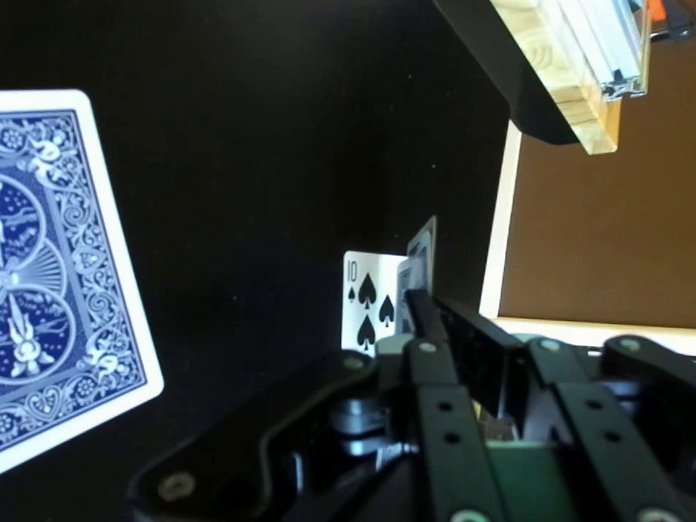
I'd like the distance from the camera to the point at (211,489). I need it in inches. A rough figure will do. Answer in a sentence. The camera sees the point at (211,489) at a depth of 3 in.
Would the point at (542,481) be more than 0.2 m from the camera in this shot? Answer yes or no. no
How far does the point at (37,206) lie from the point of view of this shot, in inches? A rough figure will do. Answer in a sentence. From the viewpoint of this photo, the point at (37,206) is 5 in away.
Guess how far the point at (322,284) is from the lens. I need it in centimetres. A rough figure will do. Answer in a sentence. The camera is separated from the point at (322,284) by 21 cm.
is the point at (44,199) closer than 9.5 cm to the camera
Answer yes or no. no
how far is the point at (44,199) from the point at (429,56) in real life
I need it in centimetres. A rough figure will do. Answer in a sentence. The point at (429,56) and the point at (44,199) are 21 cm apart.
